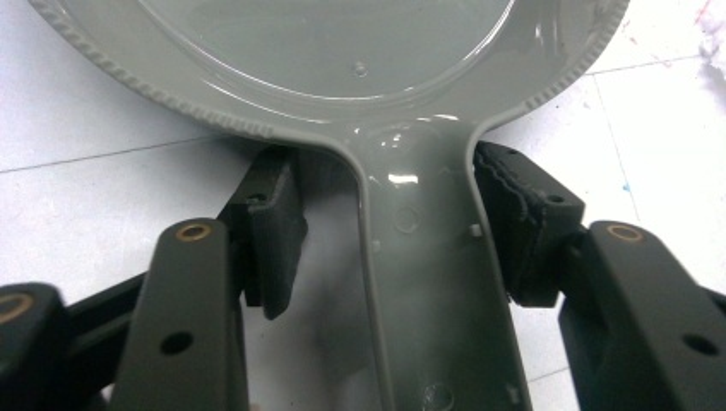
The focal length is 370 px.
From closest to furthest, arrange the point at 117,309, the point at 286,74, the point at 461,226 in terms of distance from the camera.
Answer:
the point at 117,309 → the point at 461,226 → the point at 286,74

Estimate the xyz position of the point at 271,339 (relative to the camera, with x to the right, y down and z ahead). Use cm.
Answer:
(-2.5, 3.7, 10.2)

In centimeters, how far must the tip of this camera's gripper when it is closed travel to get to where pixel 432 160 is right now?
2.0

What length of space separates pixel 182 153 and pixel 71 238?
1.40 inches

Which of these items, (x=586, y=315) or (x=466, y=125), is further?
(x=466, y=125)

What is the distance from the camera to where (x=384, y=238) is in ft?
0.291

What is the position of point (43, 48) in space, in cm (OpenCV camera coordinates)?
(-8.8, -4.3, 10.2)

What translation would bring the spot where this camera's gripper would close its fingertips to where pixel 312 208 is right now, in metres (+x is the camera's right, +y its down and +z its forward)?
(-0.019, 0.005, 0.000)

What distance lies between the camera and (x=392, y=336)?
3.25 inches

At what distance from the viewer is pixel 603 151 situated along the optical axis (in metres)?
0.127

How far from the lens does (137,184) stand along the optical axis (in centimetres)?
10.1

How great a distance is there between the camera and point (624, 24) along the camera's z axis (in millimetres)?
136

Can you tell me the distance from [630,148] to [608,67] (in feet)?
0.098

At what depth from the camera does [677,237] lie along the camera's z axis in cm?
12.6

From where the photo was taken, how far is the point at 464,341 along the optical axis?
8.0cm

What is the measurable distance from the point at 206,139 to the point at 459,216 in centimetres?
7.4

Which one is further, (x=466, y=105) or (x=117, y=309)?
(x=466, y=105)

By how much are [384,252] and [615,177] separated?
9.2 centimetres

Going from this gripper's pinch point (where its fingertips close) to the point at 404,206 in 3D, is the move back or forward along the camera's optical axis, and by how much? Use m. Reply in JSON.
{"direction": "back", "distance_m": 0.017}

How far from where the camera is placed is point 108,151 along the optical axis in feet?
0.332

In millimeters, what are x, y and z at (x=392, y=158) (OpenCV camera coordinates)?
(8, -12, 95)

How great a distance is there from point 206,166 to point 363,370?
2.86 inches

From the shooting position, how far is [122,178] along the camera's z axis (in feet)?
0.331

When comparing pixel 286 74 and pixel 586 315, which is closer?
pixel 586 315

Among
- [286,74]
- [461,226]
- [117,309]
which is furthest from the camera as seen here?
[286,74]

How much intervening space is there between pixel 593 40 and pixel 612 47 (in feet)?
0.125

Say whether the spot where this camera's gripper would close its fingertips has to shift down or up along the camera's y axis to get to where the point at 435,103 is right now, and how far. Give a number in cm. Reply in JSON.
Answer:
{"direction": "up", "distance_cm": 2.5}
